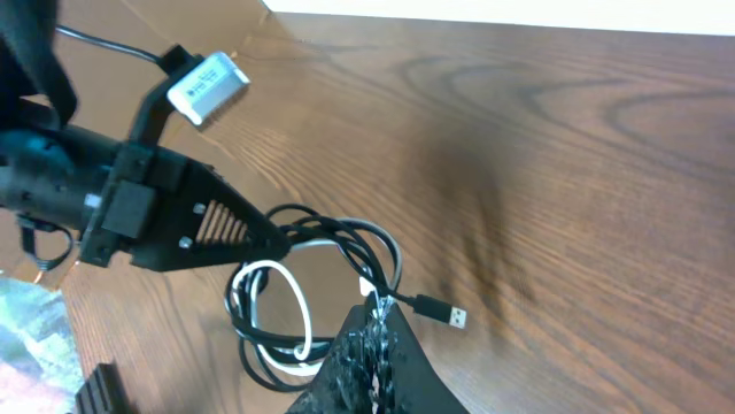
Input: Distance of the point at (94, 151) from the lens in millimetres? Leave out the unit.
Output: 198
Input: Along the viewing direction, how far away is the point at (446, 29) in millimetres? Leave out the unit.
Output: 547
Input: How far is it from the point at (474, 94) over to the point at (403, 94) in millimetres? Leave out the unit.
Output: 107
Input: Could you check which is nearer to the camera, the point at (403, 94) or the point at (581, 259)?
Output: point at (581, 259)
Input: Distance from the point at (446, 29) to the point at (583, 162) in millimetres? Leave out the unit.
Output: 302
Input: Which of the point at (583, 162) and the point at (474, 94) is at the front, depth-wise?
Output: point at (583, 162)
